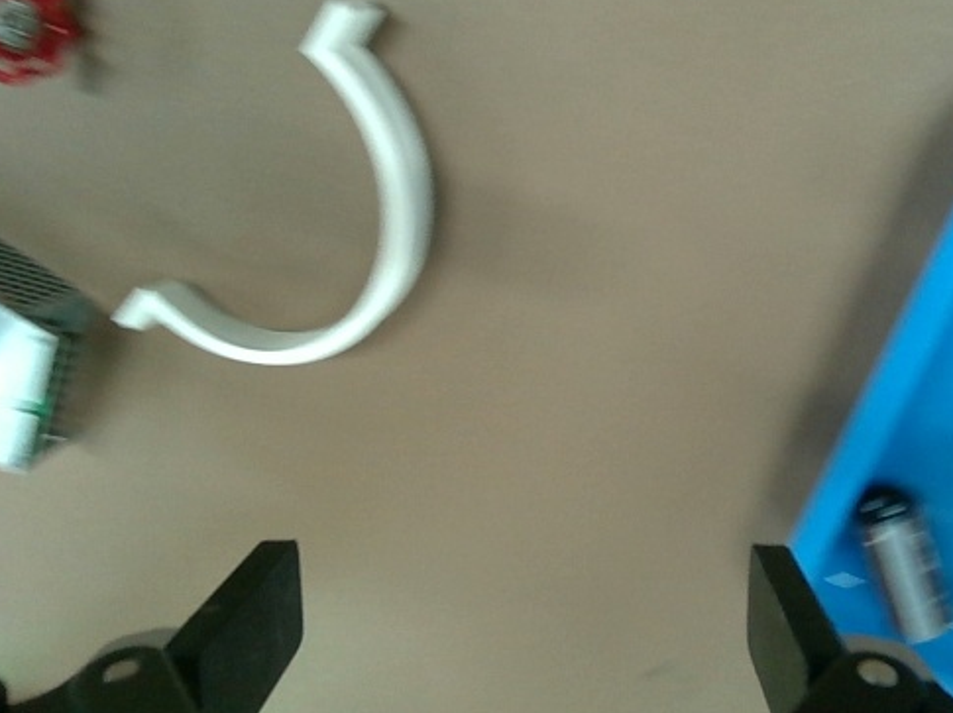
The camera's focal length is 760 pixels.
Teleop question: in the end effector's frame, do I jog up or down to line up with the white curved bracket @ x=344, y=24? up
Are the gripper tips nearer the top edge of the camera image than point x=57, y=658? yes
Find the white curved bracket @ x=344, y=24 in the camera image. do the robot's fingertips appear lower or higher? lower
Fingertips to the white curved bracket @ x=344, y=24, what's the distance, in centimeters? 22.6 centimeters
